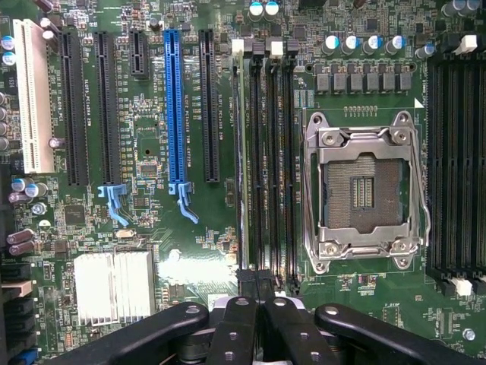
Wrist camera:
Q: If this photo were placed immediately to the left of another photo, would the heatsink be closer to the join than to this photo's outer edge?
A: No
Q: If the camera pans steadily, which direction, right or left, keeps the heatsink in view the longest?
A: Left
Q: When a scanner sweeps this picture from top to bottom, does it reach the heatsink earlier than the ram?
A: No
